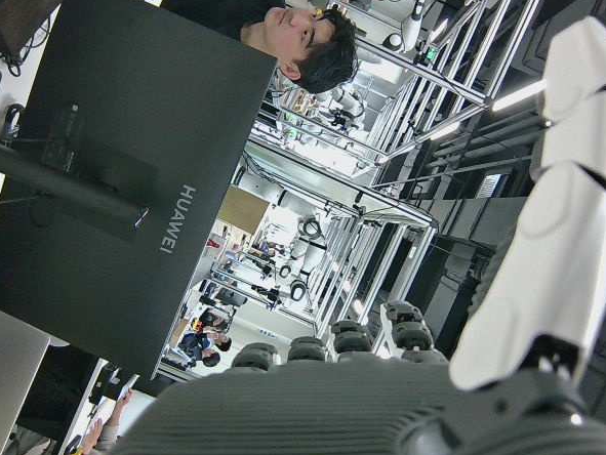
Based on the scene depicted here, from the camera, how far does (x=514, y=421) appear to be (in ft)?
0.249

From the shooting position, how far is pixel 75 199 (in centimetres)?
62.5

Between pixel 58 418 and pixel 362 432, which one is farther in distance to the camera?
pixel 58 418

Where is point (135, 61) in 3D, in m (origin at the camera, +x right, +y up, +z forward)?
(-0.236, 0.234, 0.673)

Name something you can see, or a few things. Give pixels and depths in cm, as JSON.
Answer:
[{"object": "black monitor", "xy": [113, 172], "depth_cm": 69.6}]

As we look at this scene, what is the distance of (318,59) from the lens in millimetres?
1209

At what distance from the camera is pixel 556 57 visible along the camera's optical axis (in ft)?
0.389

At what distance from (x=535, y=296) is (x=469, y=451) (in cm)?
3.2

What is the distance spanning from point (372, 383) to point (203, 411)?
0.118 ft

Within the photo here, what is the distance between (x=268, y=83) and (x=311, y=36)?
619 mm

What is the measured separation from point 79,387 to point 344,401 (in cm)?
252.5

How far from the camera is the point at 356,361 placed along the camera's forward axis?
11.4 cm

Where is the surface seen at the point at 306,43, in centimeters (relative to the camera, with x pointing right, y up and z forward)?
(0.8, 47.1, 121.5)

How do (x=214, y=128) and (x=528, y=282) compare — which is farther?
(x=214, y=128)

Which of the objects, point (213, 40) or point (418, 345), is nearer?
point (418, 345)

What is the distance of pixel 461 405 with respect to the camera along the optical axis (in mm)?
86

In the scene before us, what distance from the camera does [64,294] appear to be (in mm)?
741

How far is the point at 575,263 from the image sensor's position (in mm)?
89
